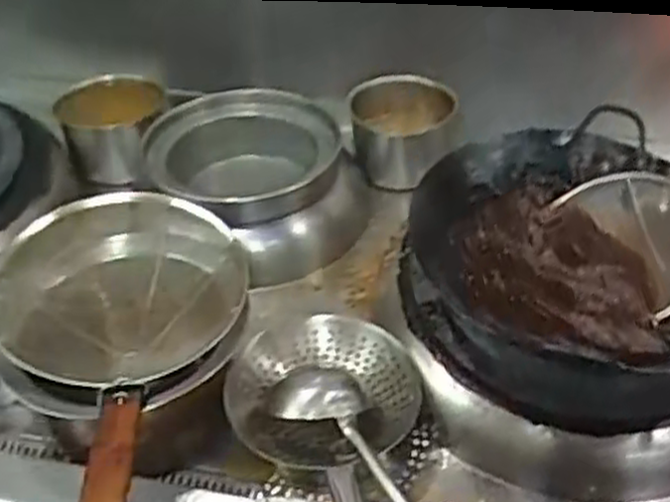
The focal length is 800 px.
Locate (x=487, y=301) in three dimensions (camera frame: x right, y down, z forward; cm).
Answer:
(18.0, 5.9, 92.8)

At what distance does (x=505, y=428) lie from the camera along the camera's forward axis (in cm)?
101.1

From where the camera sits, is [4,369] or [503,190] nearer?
[4,369]

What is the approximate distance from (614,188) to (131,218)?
0.637 m

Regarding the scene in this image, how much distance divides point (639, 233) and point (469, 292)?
0.244 metres

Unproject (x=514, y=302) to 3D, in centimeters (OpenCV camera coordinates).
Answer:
(21.2, 6.0, 93.2)

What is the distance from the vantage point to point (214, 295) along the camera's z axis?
38.16 inches

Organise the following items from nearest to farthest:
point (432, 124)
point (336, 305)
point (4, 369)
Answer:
1. point (4, 369)
2. point (336, 305)
3. point (432, 124)

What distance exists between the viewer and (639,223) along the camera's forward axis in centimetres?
99.8

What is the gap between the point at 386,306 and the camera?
1.171 meters

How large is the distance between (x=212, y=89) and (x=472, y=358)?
63.4cm

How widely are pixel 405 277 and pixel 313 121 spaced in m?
0.331

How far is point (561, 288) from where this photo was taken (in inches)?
37.57

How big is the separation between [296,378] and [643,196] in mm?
501

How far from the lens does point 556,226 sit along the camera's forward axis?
1042mm

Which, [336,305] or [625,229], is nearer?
[625,229]

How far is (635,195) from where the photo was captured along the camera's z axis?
101.7cm

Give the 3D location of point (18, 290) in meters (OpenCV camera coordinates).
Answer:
(-0.379, 0.047, 0.971)

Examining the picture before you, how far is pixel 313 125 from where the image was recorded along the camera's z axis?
124.2 centimetres

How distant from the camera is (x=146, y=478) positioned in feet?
3.097

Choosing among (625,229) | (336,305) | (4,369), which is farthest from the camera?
(336,305)

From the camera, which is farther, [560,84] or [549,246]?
[560,84]

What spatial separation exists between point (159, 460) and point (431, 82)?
27.75 inches
